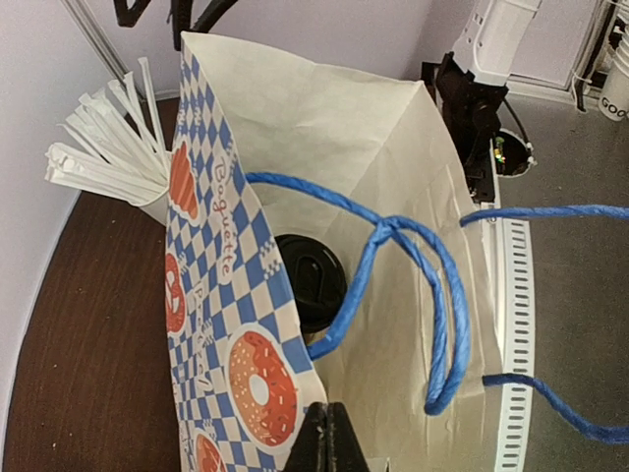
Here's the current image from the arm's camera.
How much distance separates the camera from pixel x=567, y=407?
27.4 cm.
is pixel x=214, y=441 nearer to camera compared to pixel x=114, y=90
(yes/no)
Yes.
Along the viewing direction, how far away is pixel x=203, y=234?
14.7 cm.
